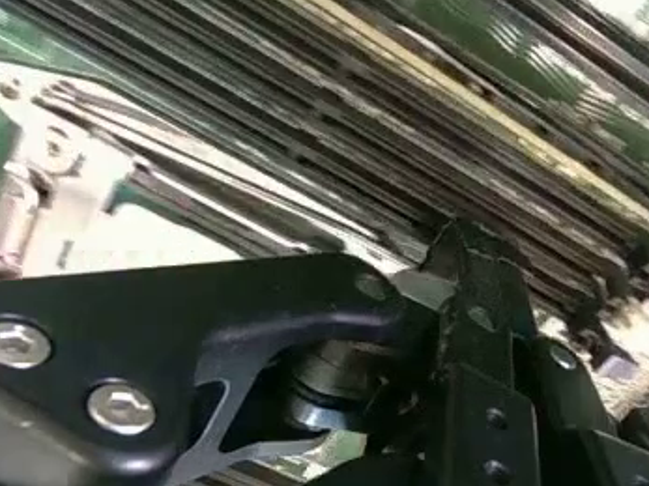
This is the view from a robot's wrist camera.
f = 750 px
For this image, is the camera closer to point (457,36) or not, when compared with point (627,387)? yes
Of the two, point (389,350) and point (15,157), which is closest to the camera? point (389,350)
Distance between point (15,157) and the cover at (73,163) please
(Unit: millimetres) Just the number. 13
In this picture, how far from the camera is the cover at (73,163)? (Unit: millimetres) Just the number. 156
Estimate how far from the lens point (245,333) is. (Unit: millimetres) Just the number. 90
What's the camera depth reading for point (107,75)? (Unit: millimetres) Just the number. 152
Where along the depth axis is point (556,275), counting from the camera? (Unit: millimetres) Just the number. 161
